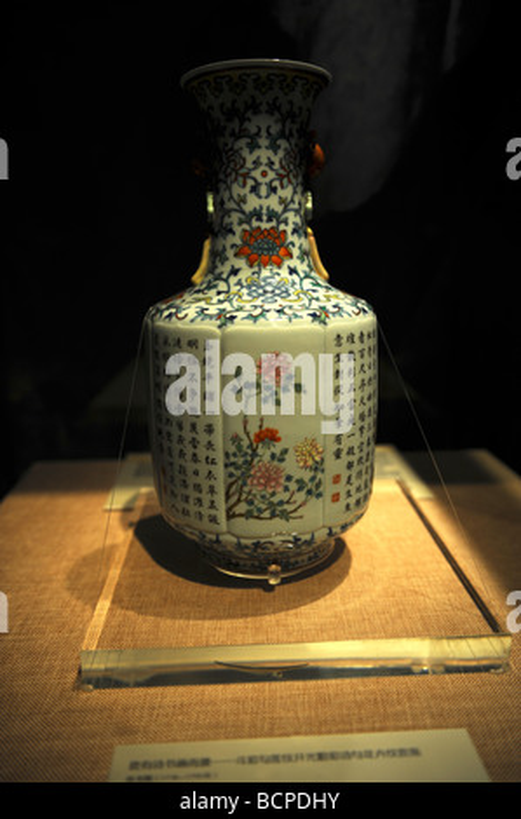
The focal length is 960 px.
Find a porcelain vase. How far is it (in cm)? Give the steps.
Pixel: (260, 347)
Edge pixels: (255, 60), (265, 577)
Span in pixels = √((265 − 255)² + (577 − 60)²) = 517 px
Actual span ≈ 31.7 cm
Depth = focal length × actual span / span in pixels = 960 × 31.7 / 517 = 58.9 cm
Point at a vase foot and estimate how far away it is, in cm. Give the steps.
Pixel: (277, 568)
Edge pixels: (213, 567), (330, 556)
Span in pixels = √((330 − 213)² + (567 − 556)²) = 118 px
Actual span ≈ 7.7 cm
Depth = focal length × actual span / span in pixels = 960 × 7.7 / 118 = 62.6 cm
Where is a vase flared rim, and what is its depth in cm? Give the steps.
Pixel: (255, 67)
Edge pixels: (183, 74), (324, 68)
Span in pixels = √((324 − 183)² + (74 − 68)²) = 141 px
Actual span ≈ 8.3 cm
Depth = focal length × actual span / span in pixels = 960 × 8.3 / 141 = 56.5 cm
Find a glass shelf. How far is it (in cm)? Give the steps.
Pixel: (300, 615)
Edge pixels: (94, 612), (485, 595)
Span in pixels = √((485 − 94)² + (612 − 595)²) = 391 px
Actual span ≈ 25.0 cm
Depth = focal length × actual span / span in pixels = 960 × 25.0 / 391 = 61.4 cm
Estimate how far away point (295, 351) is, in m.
0.57
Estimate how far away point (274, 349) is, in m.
0.56
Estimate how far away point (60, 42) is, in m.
0.77
